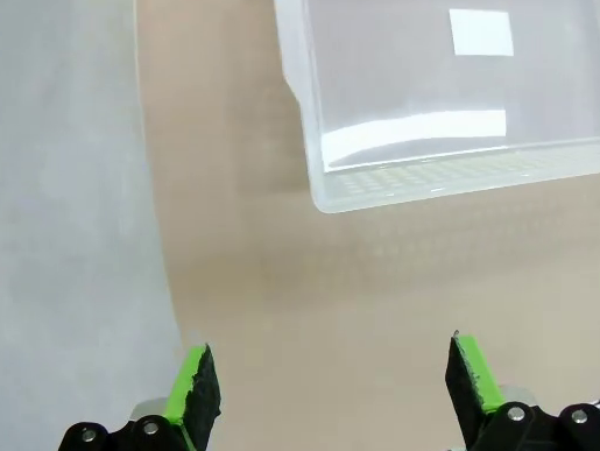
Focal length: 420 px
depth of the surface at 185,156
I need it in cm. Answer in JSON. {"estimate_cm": 27.8}
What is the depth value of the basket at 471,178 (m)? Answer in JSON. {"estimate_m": 0.224}
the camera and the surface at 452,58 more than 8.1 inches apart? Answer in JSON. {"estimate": true}
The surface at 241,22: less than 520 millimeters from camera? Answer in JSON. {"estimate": true}
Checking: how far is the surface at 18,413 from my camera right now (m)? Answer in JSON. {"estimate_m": 1.232}
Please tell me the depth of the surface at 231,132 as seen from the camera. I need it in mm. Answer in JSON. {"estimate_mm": 276}
